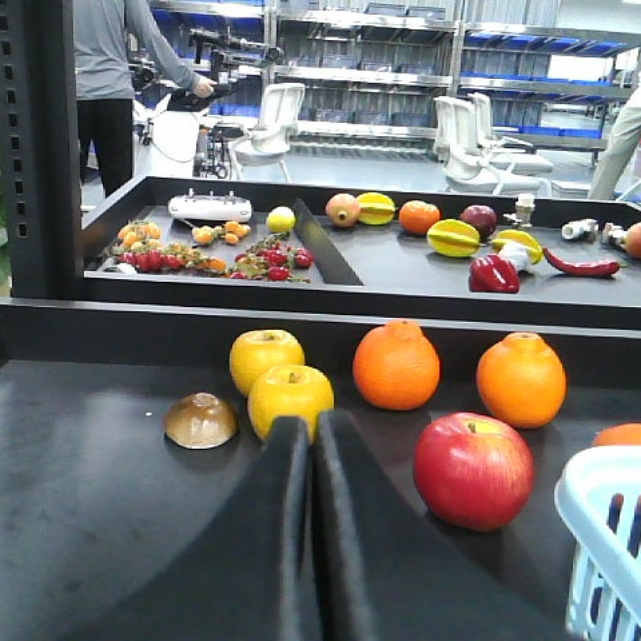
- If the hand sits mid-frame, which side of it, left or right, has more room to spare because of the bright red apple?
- Left
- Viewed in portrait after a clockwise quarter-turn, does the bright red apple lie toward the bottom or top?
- Bottom
